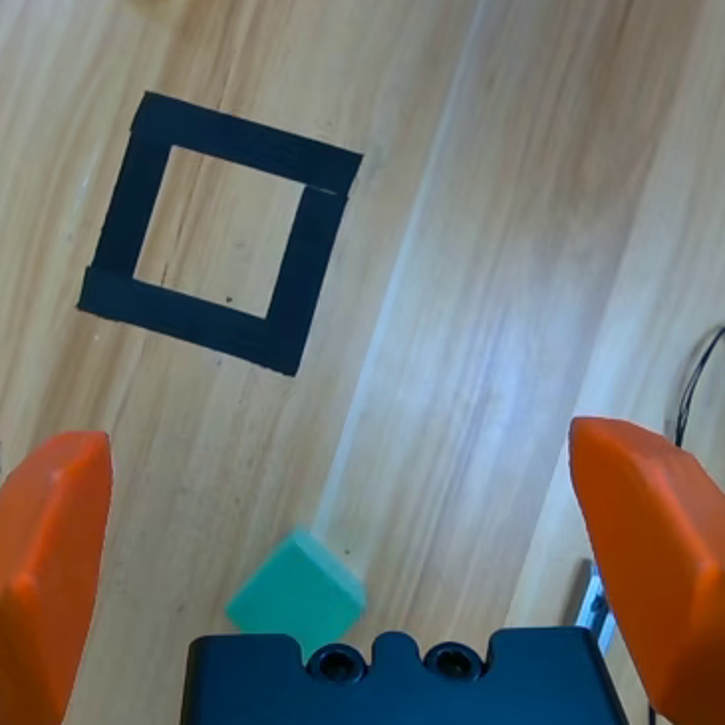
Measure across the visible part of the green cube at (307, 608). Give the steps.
Actual size ~ 4.1 cm
Endpoints: (259, 567), (341, 636)
Apparent size = sqrt((341 - 259)**2 + (636 - 567)**2) = 107 px
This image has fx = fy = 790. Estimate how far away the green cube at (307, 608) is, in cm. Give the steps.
Depth = focal length * actual size / apparent size = 790 * 4.1 / 107 = 30.3 cm
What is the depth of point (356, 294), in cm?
34.2
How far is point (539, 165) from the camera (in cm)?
33.6
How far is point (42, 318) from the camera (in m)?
0.353
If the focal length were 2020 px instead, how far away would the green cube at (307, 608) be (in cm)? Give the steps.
Depth = focal length * actual size / apparent size = 2020 * 4.1 / 107 = 77.4 cm
